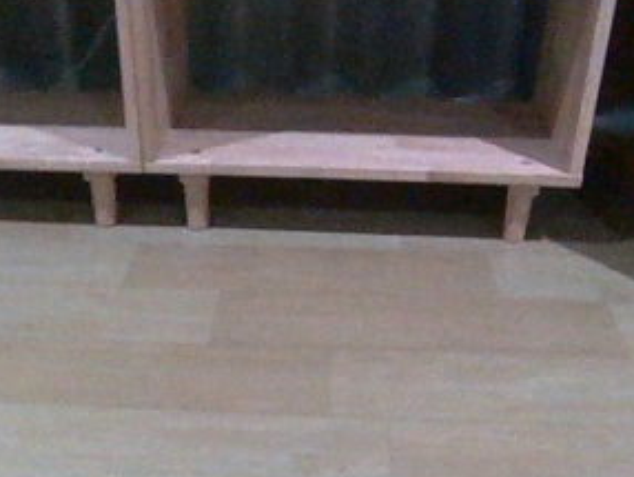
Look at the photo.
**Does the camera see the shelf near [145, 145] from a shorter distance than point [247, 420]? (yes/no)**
no

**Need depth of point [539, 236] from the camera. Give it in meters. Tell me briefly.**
From the viewpoint of this photo, point [539, 236] is 1.247 meters away.

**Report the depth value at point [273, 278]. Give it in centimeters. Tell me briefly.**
Point [273, 278] is at a depth of 113.9 centimeters.

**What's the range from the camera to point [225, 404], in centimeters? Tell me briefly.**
Along the camera's viewing axis, point [225, 404] is 92.1 centimeters out.

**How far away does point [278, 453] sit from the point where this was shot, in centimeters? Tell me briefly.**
The camera is separated from point [278, 453] by 86.1 centimeters.

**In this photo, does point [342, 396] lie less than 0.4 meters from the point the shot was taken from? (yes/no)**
no

